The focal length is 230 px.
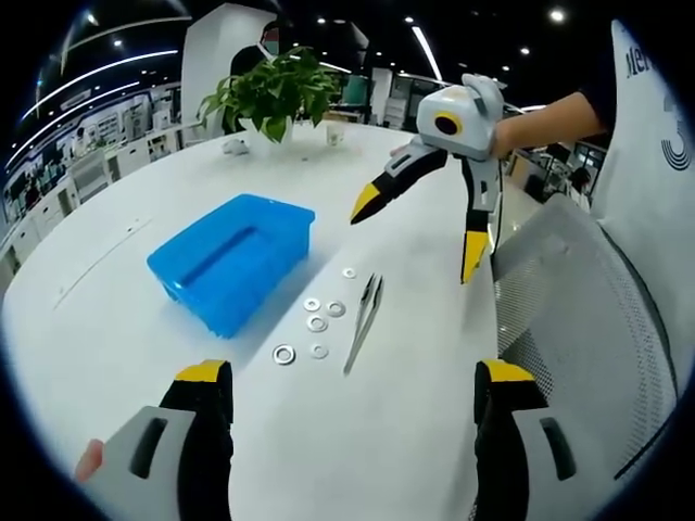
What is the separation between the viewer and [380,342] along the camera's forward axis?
0.198 m

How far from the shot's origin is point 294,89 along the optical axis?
1.470 ft

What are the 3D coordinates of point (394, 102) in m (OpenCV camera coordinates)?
(1.158, -4.234, 4.947)

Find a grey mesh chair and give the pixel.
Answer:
[566, 314]

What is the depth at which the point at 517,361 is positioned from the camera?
191 mm

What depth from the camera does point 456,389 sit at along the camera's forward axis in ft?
0.534

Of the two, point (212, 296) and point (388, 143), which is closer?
point (212, 296)

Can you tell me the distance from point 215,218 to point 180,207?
200 millimetres

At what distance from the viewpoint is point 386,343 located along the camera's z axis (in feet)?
0.648

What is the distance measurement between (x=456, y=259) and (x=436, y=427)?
234 mm

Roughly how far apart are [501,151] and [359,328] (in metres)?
0.244

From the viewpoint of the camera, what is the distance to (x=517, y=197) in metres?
3.360

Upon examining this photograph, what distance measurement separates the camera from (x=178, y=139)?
2.177m

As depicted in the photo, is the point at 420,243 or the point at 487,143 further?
the point at 420,243

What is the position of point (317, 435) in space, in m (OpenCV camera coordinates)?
(-0.024, 0.125, 0.128)

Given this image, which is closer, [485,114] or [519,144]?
[485,114]

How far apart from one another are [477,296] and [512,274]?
97mm

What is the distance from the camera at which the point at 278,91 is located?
39.0 cm
